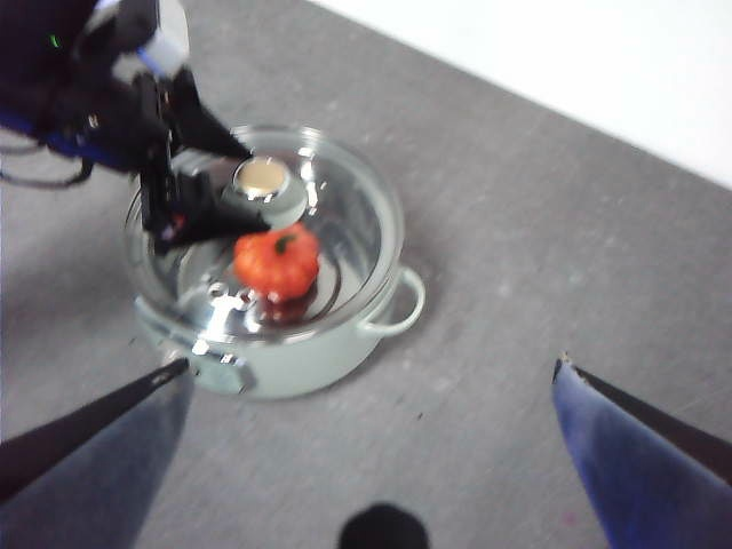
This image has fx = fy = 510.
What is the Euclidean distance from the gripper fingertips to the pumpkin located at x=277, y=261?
~34.8 cm.
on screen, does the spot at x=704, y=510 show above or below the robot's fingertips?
Below.
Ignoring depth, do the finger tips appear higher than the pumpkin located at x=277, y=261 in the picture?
No.
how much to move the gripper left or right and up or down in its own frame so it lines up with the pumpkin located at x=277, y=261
8.8 cm left and 8.7 cm down.
